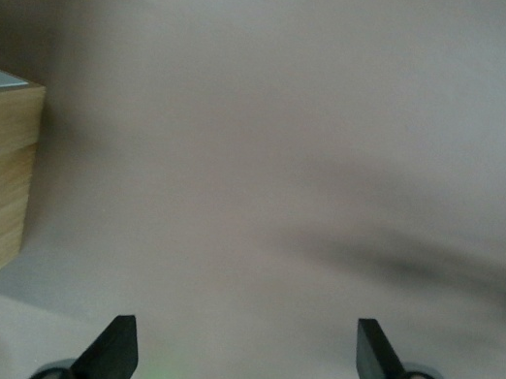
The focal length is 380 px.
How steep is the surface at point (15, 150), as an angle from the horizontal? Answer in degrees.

88

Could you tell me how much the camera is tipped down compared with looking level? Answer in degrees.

69

